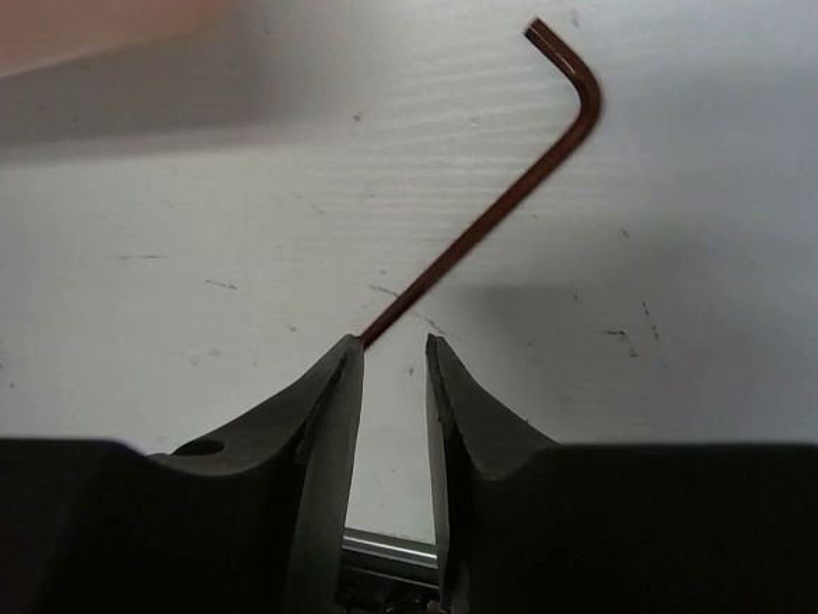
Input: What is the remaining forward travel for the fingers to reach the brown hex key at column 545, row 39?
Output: 7 cm
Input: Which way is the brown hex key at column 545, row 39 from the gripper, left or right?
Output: Right
